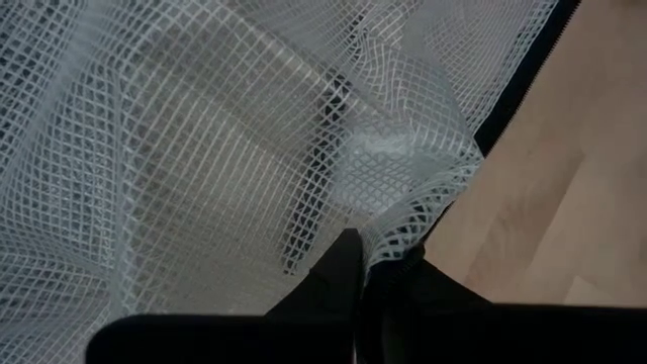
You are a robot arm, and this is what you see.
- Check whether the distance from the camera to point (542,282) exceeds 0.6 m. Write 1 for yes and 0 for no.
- 0
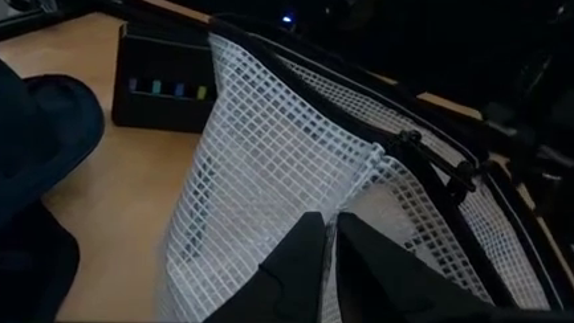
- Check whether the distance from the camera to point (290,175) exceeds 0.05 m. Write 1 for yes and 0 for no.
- 1
